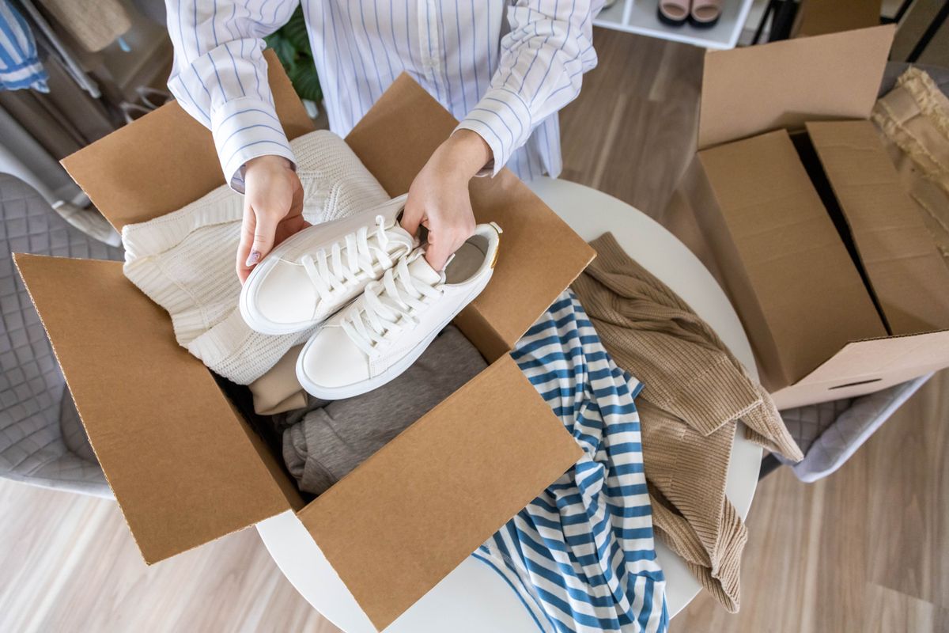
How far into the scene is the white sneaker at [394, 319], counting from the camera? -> 70.8 cm.
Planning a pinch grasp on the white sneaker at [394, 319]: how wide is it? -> 9.5 cm.
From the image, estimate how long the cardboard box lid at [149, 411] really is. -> 32.5 cm.
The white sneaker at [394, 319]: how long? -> 28.0 cm.
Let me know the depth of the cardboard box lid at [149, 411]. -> 63.9 cm.
